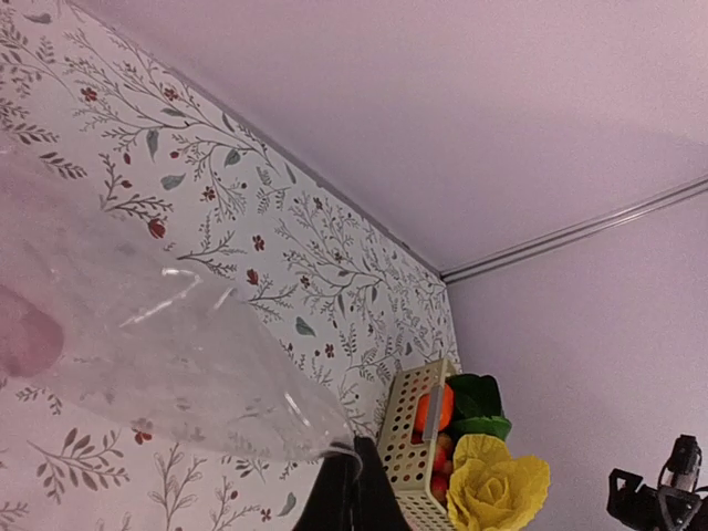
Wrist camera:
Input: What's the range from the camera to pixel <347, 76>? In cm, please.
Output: approx. 39.3 cm
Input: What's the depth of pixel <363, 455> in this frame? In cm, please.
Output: approx. 8.2 cm
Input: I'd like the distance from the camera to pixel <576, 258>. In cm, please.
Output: approx. 78.2 cm
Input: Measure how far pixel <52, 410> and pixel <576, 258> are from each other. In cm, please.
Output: approx. 94.6 cm
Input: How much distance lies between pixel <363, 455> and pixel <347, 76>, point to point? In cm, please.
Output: approx. 40.1 cm
